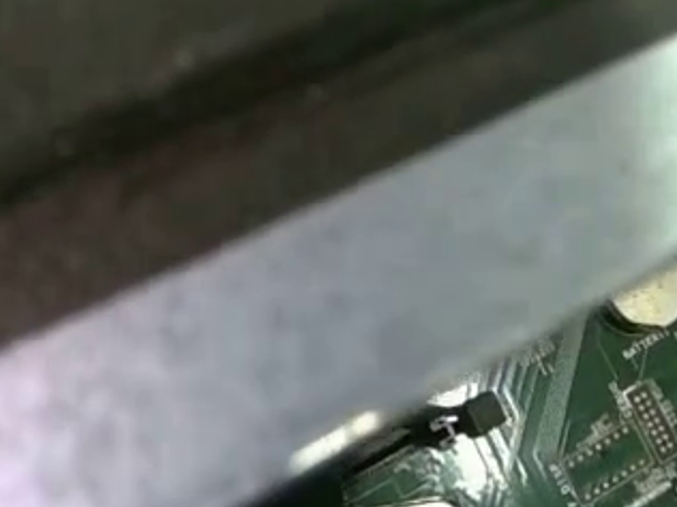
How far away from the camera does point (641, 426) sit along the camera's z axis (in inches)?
7.74

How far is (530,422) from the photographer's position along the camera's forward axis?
0.189m

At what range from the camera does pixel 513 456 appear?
18.7cm

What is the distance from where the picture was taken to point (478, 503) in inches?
7.21

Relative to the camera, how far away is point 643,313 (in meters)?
0.193

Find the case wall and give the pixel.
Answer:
(215, 84)

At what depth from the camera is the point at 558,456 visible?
19.0 centimetres
